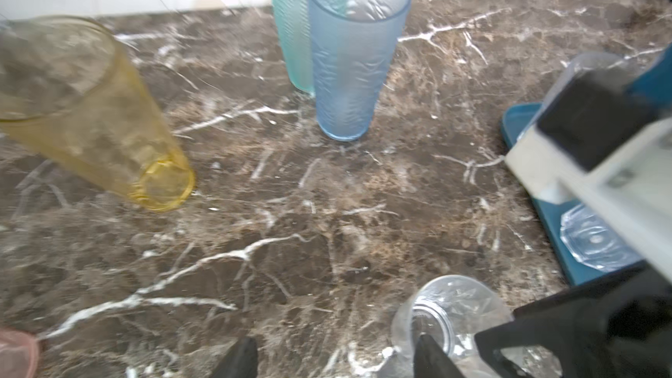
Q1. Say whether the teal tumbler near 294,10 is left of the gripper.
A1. yes

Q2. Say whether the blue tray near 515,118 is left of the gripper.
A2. no

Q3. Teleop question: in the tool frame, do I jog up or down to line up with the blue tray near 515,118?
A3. up

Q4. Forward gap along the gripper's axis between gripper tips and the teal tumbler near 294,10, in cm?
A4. 23.8 cm

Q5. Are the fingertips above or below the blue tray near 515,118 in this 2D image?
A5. below

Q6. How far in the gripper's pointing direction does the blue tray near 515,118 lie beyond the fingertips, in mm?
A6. 285 mm

